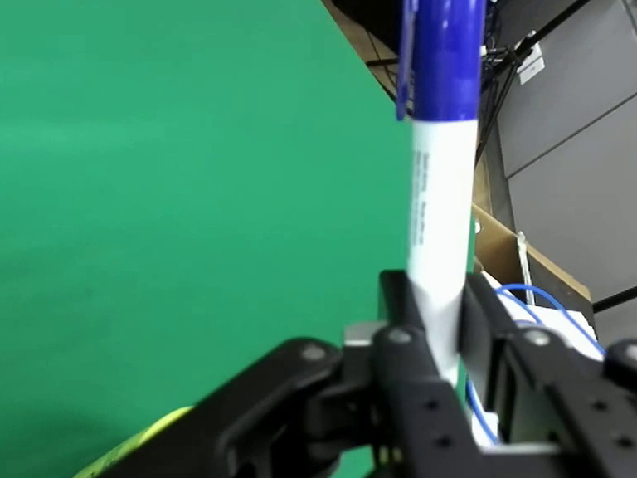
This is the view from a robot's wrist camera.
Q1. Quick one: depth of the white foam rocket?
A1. Not in this picture.

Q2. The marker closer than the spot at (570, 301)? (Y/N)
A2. Y.

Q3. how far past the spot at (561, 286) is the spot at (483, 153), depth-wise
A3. 143 centimeters.

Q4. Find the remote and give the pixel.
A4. Not in this picture.

